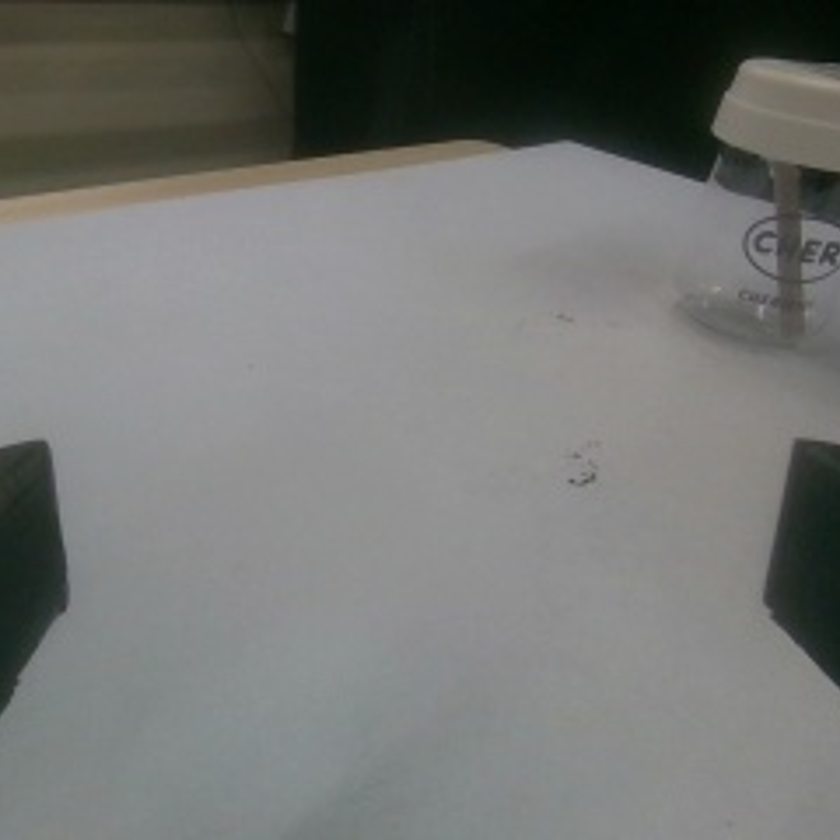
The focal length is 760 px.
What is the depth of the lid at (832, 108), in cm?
28.6
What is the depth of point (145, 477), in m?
0.236
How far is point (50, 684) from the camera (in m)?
0.172
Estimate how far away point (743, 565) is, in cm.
22.7
